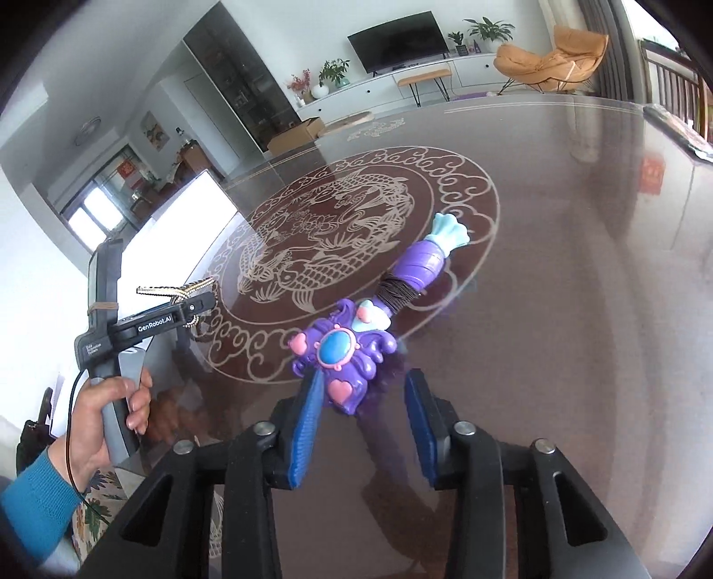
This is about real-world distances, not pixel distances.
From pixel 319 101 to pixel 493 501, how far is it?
3.255 m

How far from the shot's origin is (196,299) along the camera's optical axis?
19.9cm

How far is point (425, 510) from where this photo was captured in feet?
0.268

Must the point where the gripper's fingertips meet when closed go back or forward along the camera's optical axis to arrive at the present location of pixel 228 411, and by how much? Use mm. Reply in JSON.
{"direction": "forward", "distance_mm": 25}

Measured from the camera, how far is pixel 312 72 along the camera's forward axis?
2.177 m

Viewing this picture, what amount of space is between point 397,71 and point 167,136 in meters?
3.589

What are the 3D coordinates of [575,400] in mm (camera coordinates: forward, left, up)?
(79, -86, -38)

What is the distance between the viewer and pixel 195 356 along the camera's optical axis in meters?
0.209

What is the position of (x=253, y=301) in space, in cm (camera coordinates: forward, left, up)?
(21.3, 8.7, 0.2)

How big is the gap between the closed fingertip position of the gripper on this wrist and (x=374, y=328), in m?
0.025

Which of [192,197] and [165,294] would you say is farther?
[192,197]

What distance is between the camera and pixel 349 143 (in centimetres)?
36.8

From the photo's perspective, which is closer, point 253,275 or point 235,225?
point 253,275

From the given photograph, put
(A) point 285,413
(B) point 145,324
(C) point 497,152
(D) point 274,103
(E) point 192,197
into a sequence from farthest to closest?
(D) point 274,103 → (E) point 192,197 → (C) point 497,152 → (B) point 145,324 → (A) point 285,413

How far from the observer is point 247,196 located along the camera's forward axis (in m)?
0.437

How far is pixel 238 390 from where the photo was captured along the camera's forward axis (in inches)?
6.36

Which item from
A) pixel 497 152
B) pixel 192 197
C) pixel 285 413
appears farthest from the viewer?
pixel 192 197

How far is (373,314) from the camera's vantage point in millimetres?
130

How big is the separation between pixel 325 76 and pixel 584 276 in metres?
3.217

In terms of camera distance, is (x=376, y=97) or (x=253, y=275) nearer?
(x=253, y=275)

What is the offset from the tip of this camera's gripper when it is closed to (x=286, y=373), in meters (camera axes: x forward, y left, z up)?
(0.024, 0.044, -0.004)

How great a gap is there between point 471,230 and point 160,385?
0.301 m

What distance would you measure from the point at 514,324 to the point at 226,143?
4882 millimetres

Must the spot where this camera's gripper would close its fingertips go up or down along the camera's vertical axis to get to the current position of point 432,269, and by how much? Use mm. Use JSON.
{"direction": "up", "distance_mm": 54}

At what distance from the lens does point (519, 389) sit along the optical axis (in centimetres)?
9.5

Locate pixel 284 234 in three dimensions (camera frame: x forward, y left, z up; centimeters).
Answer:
(26.1, 7.6, 6.9)

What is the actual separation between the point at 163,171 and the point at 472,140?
5147mm
